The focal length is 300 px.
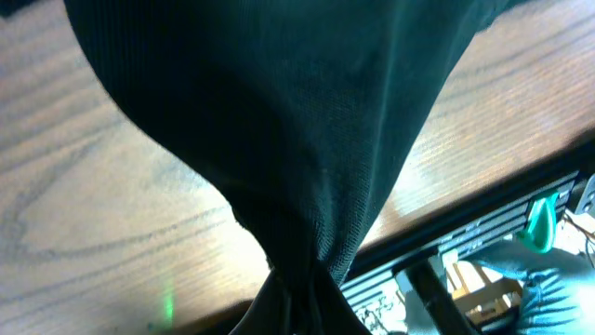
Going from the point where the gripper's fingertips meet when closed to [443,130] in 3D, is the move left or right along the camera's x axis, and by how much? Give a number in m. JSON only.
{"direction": "right", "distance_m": 0.097}

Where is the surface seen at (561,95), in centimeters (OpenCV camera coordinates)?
(18.4, -5.1, 21.0)

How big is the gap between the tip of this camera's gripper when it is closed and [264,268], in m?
0.164

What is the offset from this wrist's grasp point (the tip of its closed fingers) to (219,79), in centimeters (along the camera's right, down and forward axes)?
(-3.6, -7.5, 4.6)

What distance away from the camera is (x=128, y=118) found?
5.49 inches

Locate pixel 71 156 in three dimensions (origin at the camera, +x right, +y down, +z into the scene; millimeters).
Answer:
(-110, -5, 143)

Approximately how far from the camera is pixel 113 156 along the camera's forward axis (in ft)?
0.490

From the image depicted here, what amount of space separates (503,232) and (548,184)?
2.33 inches

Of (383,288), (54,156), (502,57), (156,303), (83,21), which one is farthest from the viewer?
(383,288)

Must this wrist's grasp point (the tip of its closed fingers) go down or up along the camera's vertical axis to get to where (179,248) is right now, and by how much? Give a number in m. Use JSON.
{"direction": "down", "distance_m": 0.022}

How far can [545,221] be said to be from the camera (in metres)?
0.260

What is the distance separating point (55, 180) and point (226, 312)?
0.189 m

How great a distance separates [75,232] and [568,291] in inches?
44.78

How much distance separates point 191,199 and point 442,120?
16.5 cm

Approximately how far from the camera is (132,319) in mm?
246

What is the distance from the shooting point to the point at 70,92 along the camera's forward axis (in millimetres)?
125

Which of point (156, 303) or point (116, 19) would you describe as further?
point (156, 303)

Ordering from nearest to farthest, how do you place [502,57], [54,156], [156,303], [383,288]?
[54,156]
[502,57]
[156,303]
[383,288]

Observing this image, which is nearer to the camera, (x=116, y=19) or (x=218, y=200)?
(x=116, y=19)

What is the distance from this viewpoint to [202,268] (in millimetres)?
227

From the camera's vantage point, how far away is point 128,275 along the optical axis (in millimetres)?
210

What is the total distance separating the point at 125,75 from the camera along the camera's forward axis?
127mm

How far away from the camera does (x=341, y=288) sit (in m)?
0.266

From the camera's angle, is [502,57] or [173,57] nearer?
[173,57]

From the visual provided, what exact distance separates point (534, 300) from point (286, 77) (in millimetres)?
1094

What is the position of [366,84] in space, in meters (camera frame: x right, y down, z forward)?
(0.036, -0.044, 0.160)

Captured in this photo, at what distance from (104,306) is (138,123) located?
0.547 feet
